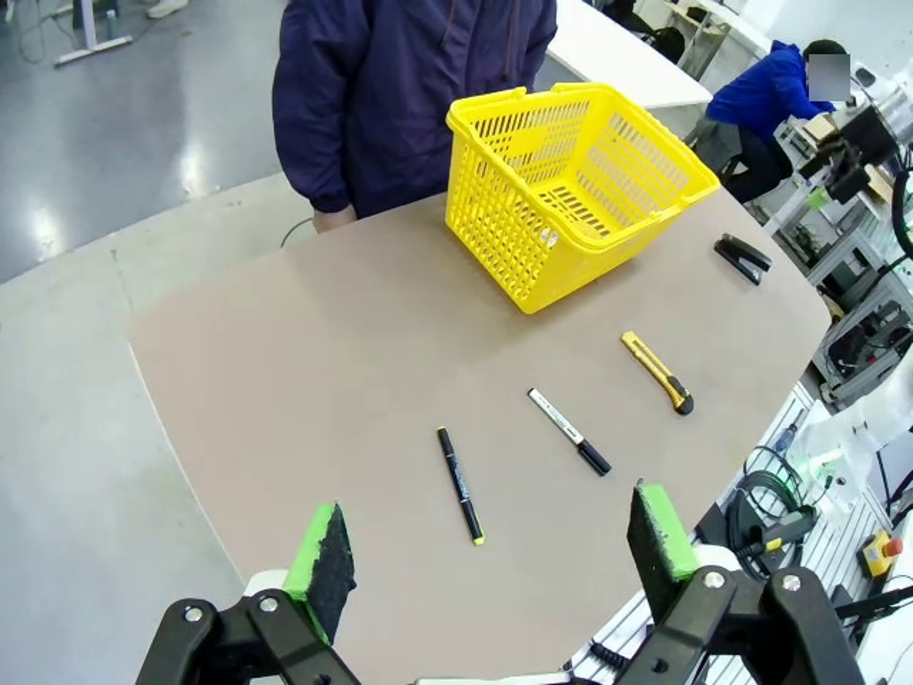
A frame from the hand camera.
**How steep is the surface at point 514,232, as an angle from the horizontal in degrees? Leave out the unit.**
81

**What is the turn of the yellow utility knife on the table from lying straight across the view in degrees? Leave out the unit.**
55

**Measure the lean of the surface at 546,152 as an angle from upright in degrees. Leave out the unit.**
7

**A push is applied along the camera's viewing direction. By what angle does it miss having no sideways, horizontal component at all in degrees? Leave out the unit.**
35

